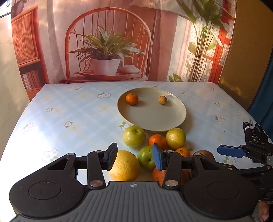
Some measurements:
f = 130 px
(1) The cream plate @ (x=153, y=119) vs the green apple @ (x=146, y=159): is the first one nearer the camera? Answer yes or no.
Solution: no
(2) Of the two, the small mandarin @ (x=131, y=98) and the point at (x=157, y=66), which is closest to the camera?
Solution: the small mandarin @ (x=131, y=98)
(3) Distance of the small tan fruit @ (x=162, y=99) relative to the cream plate @ (x=153, y=119) in centimetres?
Solution: 7.8 cm
(4) Estimate the distance that separates the green apple @ (x=146, y=159) and the small mandarin @ (x=131, y=98). Measure in centimetres.
Solution: 19.7 cm
(5) Of the point at (x=186, y=33) and the small tan fruit @ (x=162, y=99), which is a longer way from the camera?
Solution: the point at (x=186, y=33)
(6) what depth is the point at (x=242, y=94) at
Measure in centimetres.
Solution: 62.6 cm
(7) What's the depth of the point at (x=101, y=35) in this frame in centimetres?
Solution: 46.9 cm
(8) Need depth of the point at (x=43, y=40) from the camera. Measure in centimetres.
Solution: 41.1 cm
